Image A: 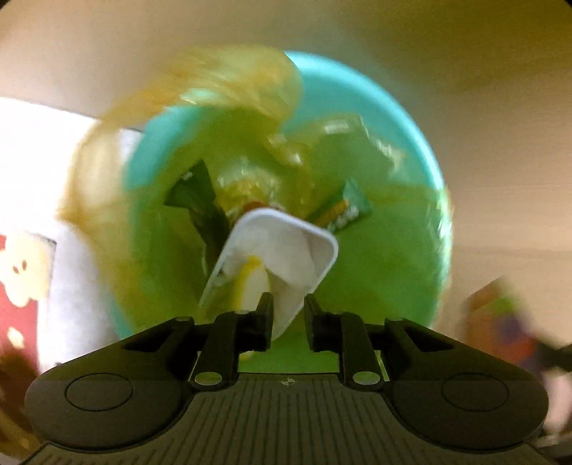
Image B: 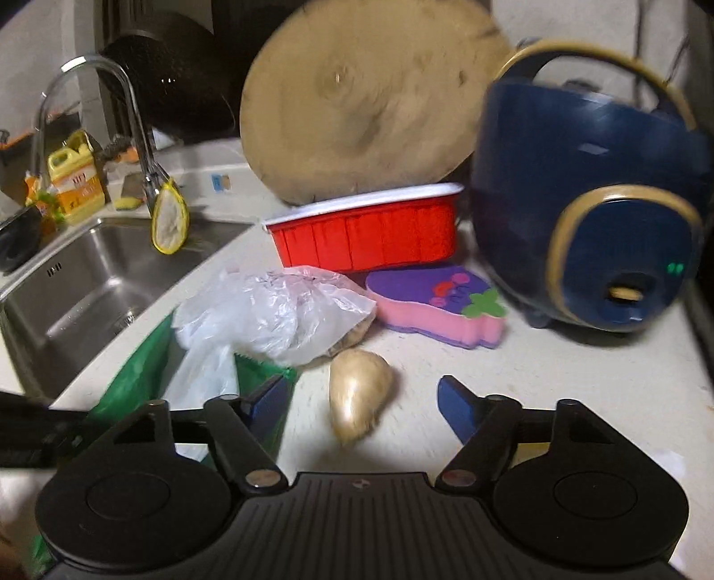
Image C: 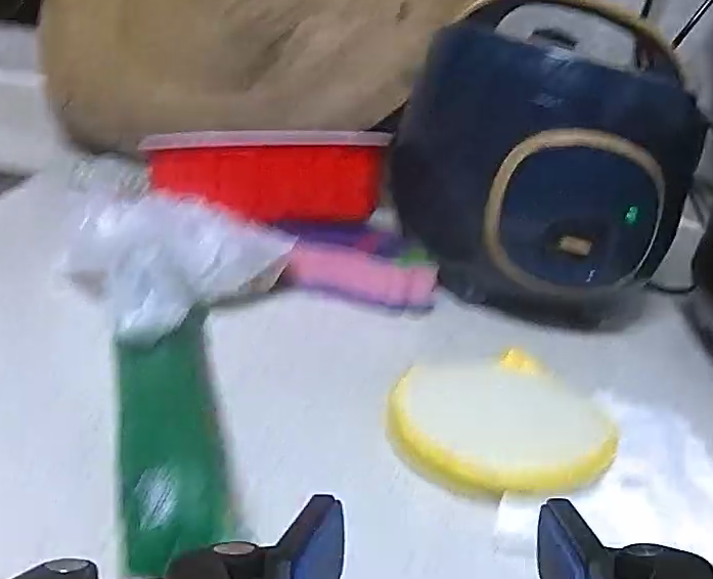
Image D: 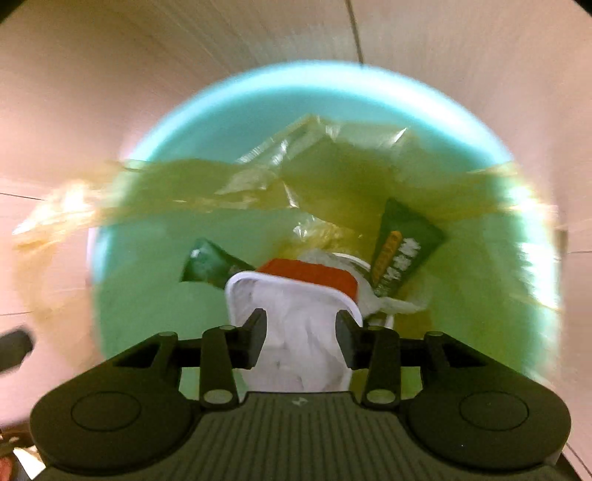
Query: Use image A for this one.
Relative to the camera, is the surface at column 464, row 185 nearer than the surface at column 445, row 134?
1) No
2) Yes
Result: 1) No
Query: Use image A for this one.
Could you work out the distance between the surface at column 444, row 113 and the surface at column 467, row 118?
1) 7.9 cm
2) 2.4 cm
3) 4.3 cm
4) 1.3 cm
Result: 2) 2.4 cm
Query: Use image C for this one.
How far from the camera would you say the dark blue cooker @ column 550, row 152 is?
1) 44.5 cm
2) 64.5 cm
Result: 1) 44.5 cm
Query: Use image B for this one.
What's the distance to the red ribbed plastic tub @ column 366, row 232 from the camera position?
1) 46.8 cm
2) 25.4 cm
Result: 2) 25.4 cm
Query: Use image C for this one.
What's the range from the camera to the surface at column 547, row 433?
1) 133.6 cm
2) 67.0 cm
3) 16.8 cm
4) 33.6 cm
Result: 4) 33.6 cm
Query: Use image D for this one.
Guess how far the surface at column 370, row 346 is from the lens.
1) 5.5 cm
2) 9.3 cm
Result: 2) 9.3 cm
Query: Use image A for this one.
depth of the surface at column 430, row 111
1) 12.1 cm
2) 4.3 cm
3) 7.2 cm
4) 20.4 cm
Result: 4) 20.4 cm
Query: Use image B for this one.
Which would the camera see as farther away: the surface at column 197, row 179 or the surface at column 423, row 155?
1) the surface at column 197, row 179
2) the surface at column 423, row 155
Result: 1) the surface at column 197, row 179
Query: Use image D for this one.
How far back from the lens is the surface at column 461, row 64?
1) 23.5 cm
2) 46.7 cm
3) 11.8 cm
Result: 3) 11.8 cm
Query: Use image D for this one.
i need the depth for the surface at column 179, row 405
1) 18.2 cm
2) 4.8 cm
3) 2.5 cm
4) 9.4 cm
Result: 2) 4.8 cm
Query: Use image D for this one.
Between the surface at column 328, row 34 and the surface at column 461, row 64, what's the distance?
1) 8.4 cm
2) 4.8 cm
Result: 1) 8.4 cm
